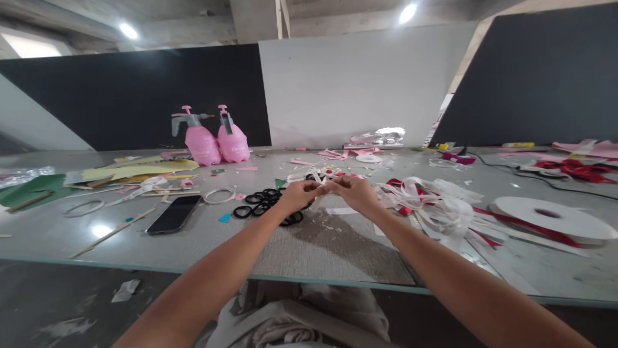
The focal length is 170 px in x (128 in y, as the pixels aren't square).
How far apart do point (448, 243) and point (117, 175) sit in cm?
112.4

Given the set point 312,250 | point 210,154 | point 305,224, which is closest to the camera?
point 312,250

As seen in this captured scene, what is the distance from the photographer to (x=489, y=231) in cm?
38.2

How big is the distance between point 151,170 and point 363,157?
3.271 feet

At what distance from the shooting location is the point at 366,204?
13.07 inches

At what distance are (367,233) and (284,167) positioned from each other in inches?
18.74

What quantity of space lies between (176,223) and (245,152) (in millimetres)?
515

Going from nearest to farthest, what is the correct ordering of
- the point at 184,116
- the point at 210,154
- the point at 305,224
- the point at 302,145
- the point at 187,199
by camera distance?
the point at 305,224 → the point at 187,199 → the point at 184,116 → the point at 210,154 → the point at 302,145

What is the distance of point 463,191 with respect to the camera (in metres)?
0.48

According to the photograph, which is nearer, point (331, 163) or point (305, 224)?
point (305, 224)

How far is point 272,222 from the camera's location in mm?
300

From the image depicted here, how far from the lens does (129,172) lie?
2.136 feet

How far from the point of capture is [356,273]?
0.28m

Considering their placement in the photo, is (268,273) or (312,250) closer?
(268,273)

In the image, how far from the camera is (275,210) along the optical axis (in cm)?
31.2

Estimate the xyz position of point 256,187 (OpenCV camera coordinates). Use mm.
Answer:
(-179, 59, 546)

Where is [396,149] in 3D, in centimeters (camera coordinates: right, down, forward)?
(49.4, -18.6, 102.3)

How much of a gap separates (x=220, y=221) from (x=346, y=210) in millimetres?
321

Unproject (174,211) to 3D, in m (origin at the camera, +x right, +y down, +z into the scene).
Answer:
(-0.357, 0.131, 0.397)

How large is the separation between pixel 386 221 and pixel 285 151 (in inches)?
30.35

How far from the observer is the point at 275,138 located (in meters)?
0.99

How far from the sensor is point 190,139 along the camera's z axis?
67.0 centimetres
